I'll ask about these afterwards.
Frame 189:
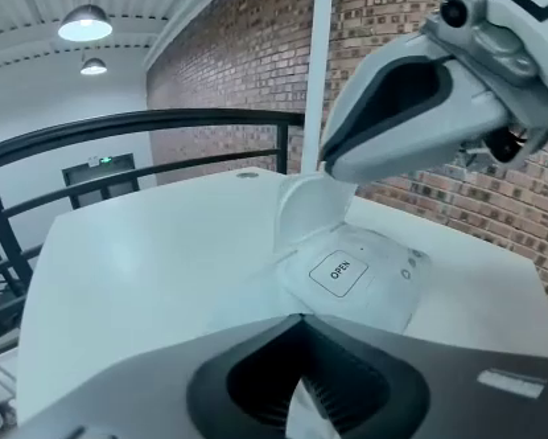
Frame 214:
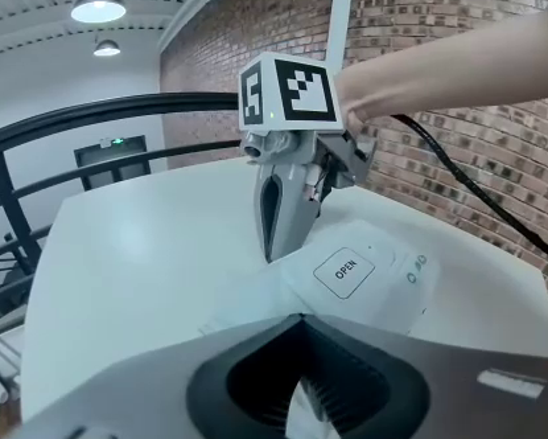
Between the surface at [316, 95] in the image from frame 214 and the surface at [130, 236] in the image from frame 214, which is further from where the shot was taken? The surface at [130, 236] in the image from frame 214
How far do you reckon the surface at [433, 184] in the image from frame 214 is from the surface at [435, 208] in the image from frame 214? 4.9in
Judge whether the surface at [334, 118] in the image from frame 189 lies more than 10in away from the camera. No
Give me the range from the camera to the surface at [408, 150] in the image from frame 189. 3.4in
